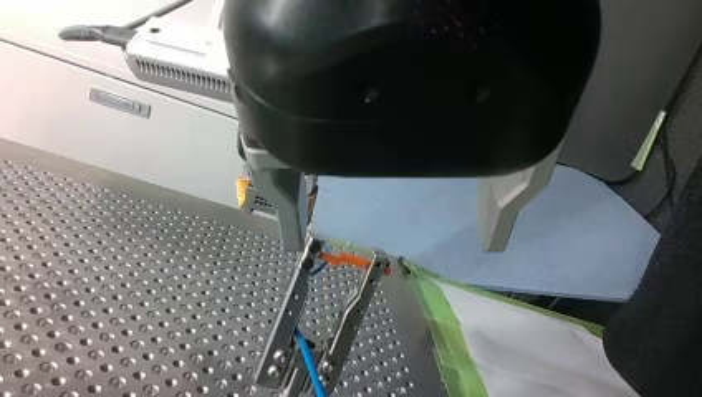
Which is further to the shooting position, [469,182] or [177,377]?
[469,182]

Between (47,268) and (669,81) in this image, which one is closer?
(47,268)

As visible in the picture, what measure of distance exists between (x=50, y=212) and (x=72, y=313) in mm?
163

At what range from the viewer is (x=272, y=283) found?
19.44 inches

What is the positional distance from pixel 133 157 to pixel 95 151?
76 millimetres

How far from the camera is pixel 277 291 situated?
0.48 m

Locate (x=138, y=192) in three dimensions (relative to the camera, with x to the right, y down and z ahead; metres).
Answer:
(-0.252, -0.025, 0.582)

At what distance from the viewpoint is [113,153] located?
3.483ft

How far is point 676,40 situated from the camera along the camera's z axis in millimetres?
992

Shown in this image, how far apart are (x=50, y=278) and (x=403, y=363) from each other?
28.9cm

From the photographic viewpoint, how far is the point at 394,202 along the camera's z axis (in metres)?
0.88

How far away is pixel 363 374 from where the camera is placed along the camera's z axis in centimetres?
40.9

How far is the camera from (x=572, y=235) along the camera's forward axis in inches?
34.84

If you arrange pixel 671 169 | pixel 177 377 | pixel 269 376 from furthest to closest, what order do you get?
pixel 671 169
pixel 177 377
pixel 269 376

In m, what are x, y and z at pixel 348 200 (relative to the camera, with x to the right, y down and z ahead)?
(-0.014, -0.022, 0.845)

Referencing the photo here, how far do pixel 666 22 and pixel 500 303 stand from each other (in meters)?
0.72

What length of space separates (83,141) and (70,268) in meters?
0.76

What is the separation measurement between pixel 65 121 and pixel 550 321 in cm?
98.2

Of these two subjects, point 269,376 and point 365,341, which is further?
point 365,341

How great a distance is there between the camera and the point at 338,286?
21.21 inches

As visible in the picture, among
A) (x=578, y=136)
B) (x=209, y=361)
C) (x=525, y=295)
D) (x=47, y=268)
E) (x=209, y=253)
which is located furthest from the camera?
(x=578, y=136)

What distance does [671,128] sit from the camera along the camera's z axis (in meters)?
1.00

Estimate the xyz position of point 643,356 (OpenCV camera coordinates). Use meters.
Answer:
(0.371, 0.184, 0.653)
